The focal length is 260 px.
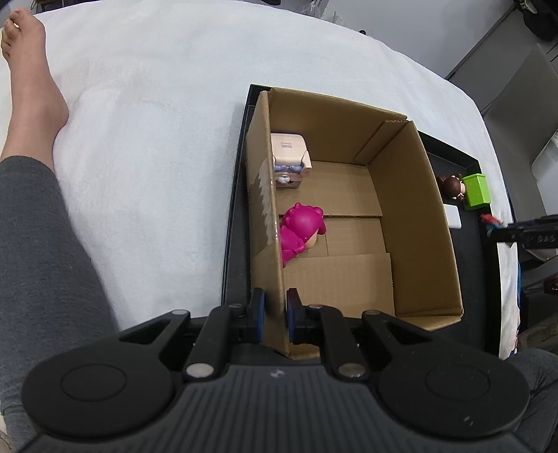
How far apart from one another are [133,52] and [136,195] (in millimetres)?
296

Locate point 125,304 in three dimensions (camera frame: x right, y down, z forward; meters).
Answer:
(-0.148, 0.069, 0.219)

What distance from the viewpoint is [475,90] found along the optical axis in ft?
3.286

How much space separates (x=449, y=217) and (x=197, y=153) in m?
0.343

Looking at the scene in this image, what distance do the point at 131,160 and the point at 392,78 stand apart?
0.506m

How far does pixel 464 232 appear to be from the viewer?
0.340 m

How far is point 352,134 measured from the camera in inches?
9.95

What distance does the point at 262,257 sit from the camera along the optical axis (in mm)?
196

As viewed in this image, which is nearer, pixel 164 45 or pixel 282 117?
pixel 282 117

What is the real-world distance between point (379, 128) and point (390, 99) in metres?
0.237

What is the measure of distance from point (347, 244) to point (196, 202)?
0.543ft

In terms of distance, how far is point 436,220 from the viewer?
208mm

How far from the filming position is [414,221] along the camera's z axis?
0.780 feet

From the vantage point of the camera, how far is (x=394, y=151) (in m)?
0.259

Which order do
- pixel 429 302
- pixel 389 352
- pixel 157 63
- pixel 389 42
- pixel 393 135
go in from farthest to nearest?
pixel 389 42
pixel 157 63
pixel 393 135
pixel 429 302
pixel 389 352

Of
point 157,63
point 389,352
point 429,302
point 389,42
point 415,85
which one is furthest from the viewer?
point 389,42

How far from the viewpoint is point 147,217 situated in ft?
0.807

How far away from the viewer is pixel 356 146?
0.892 feet

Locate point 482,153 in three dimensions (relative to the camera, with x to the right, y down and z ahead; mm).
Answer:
(474, -187, 436)

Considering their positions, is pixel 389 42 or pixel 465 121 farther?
pixel 389 42

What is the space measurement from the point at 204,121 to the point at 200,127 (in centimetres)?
1.1

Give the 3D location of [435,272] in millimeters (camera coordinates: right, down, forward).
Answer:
(147, 35, 208)
